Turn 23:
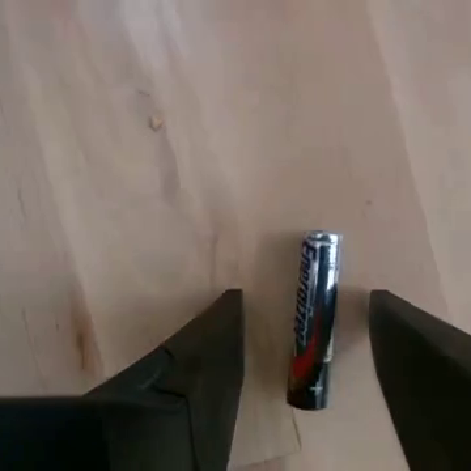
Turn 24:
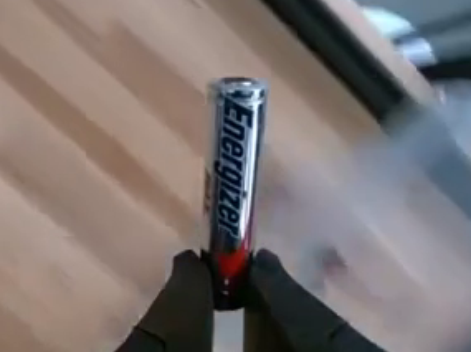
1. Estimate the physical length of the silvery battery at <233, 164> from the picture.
4.0 cm
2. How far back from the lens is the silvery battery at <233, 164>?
9.4 cm
